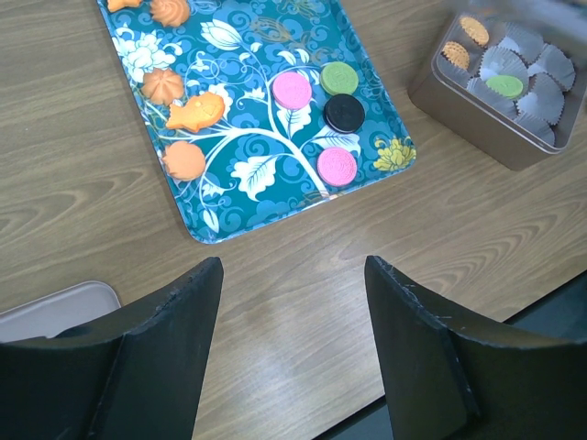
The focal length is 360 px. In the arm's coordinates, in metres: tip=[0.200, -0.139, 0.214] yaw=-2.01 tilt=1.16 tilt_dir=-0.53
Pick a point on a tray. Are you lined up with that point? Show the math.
Tray: pixel (235, 45)
Spot straight below the gripper: (253, 296)
Error right in the picture ≈ -0.029 m
Error up in the picture ≈ 0.277 m
Picture right, in the arm's axes = (cos(yaw), sin(yaw)) = (cos(-2.01), sin(-2.01)) = (-0.425, -0.905)
Picture up, in the arm's axes = (-sin(yaw), cos(yaw)) = (0.905, -0.425)
Move = error right × picture right + error up × picture up = -0.029 × (-0.425, -0.905) + 0.277 × (0.905, -0.425) = (0.263, -0.091) m
Target = tip + move = (0.200, -0.139) + (0.263, -0.091) = (0.463, -0.230) m
Length of the move = √(0.263² + (-0.091)²) = 0.278 m
Lined up (within 0.02 m)? 0.278 ≥ 0.02, so no
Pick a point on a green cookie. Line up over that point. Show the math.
Green cookie: pixel (339, 78)
Spot straight below the gripper: (253, 296)
Error right in the picture ≈ 0.092 m
Error up in the picture ≈ 0.246 m
Picture right, in the arm's axes = (cos(yaw), sin(yaw)) = (cos(-2.01), sin(-2.01)) = (-0.425, -0.905)
Picture up, in the arm's axes = (-sin(yaw), cos(yaw)) = (0.905, -0.425)
Move = error right × picture right + error up × picture up = 0.092 × (-0.425, -0.905) + 0.246 × (0.905, -0.425) = (0.184, -0.188) m
Target = tip + move = (0.200, -0.139) + (0.184, -0.188) = (0.384, -0.327) m
Length of the move = √(0.184² + (-0.188)²) = 0.263 m
Lined up before the move (within 0.02 m)? 0.263 ≥ 0.02, so no
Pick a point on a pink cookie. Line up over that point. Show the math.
Pink cookie: pixel (292, 89)
Spot straight below the gripper: (253, 296)
Error right in the picture ≈ 0.036 m
Error up in the picture ≈ 0.227 m
Picture right, in the arm's axes = (cos(yaw), sin(yaw)) = (cos(-2.01), sin(-2.01)) = (-0.425, -0.905)
Picture up, in the arm's axes = (-sin(yaw), cos(yaw)) = (0.905, -0.425)
Move = error right × picture right + error up × picture up = 0.036 × (-0.425, -0.905) + 0.227 × (0.905, -0.425) = (0.190, -0.129) m
Target = tip + move = (0.200, -0.139) + (0.190, -0.129) = (0.390, -0.268) m
Length of the move = √(0.190² + (-0.129)²) = 0.230 m
Lined up before the move (within 0.02 m)? 0.230 ≥ 0.02, so no
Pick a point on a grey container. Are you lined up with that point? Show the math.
Grey container: pixel (492, 132)
Spot straight below the gripper: (253, 296)
Error right in the picture ≈ 0.269 m
Error up in the picture ≈ 0.187 m
Picture right, in the arm's axes = (cos(yaw), sin(yaw)) = (cos(-2.01), sin(-2.01)) = (-0.425, -0.905)
Picture up, in the arm's axes = (-sin(yaw), cos(yaw)) = (0.905, -0.425)
Move = error right × picture right + error up × picture up = 0.269 × (-0.425, -0.905) + 0.187 × (0.905, -0.425) = (0.055, -0.323) m
Target = tip + move = (0.200, -0.139) + (0.055, -0.323) = (0.255, -0.462) m
Length of the move = √(0.055² + (-0.323)²) = 0.328 m
Lined up (within 0.02 m)? 0.328 ≥ 0.02, so no
